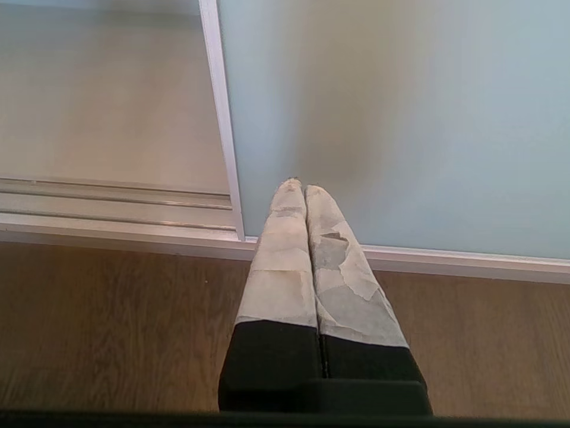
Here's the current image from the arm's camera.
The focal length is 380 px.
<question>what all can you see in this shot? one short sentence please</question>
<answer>a gripper with two taped fingers, a pale bluish panel with a light frame, some metal tracks and a brown wood floor.</answer>
<question>What is the depth value of the wood floor located at (63,321)?</question>
<answer>Approximately 67.0 cm</answer>
<question>Which is farther from the spot the photo was taken from, the surface at (432,317) or the surface at (392,164)?</question>
<answer>The surface at (432,317)</answer>
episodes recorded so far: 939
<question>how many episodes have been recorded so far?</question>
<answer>939 episodes</answer>
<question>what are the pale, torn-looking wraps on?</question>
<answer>on the gripper's finger tips</answer>
<question>What is the Euclidean distance between the surface at (392,164) and the wood floor located at (63,321)?</question>
<answer>Approximately 62.1 cm</answer>
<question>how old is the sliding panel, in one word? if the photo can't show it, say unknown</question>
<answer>unknown</answer>
<question>Determine whether the surface at (244,63) is positioned farther from the camera than the surface at (37,303). Write 1 for yes and 0 for no.</question>
<answer>0</answer>
